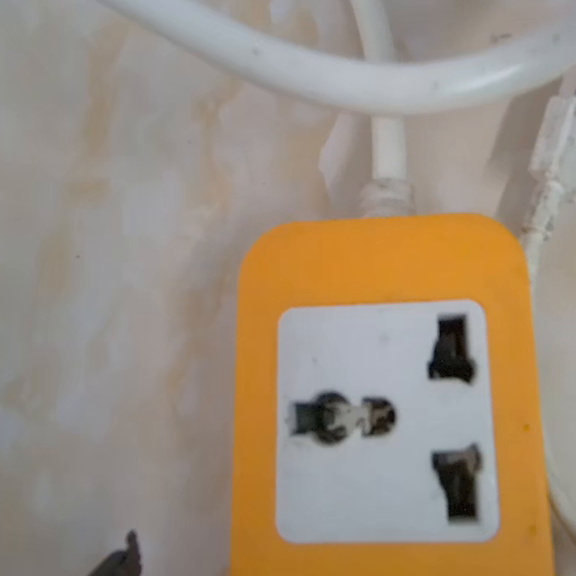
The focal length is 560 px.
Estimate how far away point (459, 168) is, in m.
0.13
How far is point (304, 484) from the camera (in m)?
0.09
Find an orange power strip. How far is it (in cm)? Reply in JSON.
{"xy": [394, 258], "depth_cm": 9.2}
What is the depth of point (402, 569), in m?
0.08
